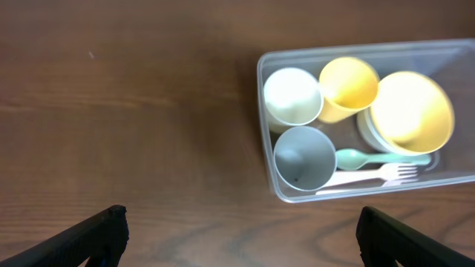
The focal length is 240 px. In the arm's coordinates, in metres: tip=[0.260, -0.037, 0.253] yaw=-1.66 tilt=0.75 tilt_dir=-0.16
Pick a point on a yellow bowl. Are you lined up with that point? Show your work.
Yellow bowl: pixel (411, 110)
Where the gripper would land if lowered straight down: (226, 209)
Gap right in the picture ≈ 0.277 m
Gap up in the picture ≈ 0.146 m
Picture right, in the arm's axes = (cos(yaw), sin(yaw)) = (cos(-1.66), sin(-1.66)) = (-0.089, -0.996)
Picture up, in the arm's axes = (-sin(yaw), cos(yaw)) = (0.996, -0.089)
Move = gap right · picture right + gap up · picture up = 0.277 · (-0.089, -0.996) + 0.146 · (0.996, -0.089) = (0.121, -0.289) m
Goal = tip + move = (0.260, -0.037) + (0.121, -0.289) = (0.381, -0.326) m
Length of the move = √(0.121² + (-0.289)²) = 0.313 m
Lined up (within 0.02 m)? 0.313 ≥ 0.02, so no
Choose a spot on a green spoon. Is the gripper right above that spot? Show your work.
Green spoon: pixel (352, 159)
Where the gripper would land if lowered straight down: (226, 209)
Gap right in the picture ≈ 0.191 m
Gap up in the picture ≈ 0.075 m
Picture right, in the arm's axes = (cos(yaw), sin(yaw)) = (cos(-1.66), sin(-1.66)) = (-0.089, -0.996)
Picture up, in the arm's axes = (-sin(yaw), cos(yaw)) = (0.996, -0.089)
Move = gap right · picture right + gap up · picture up = 0.191 · (-0.089, -0.996) + 0.075 · (0.996, -0.089) = (0.058, -0.197) m
Goal = tip + move = (0.260, -0.037) + (0.058, -0.197) = (0.318, -0.234) m
Length of the move = √(0.058² + (-0.197)²) = 0.205 m
Lined up (within 0.02 m)? 0.205 ≥ 0.02, so no
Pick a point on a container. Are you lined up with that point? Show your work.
Container: pixel (441, 59)
Where the gripper would land if lowered straight down: (226, 209)
Gap right in the picture ≈ 0.306 m
Gap up in the picture ≈ 0.211 m
Picture right, in the arm's axes = (cos(yaw), sin(yaw)) = (cos(-1.66), sin(-1.66)) = (-0.089, -0.996)
Picture up, in the arm's axes = (-sin(yaw), cos(yaw)) = (0.996, -0.089)
Move = gap right · picture right + gap up · picture up = 0.306 · (-0.089, -0.996) + 0.211 · (0.996, -0.089) = (0.183, -0.324) m
Goal = tip + move = (0.260, -0.037) + (0.183, -0.324) = (0.443, -0.361) m
Length of the move = √(0.183² + (-0.324)²) = 0.372 m
Lined up (within 0.02 m)? 0.372 ≥ 0.02, so no
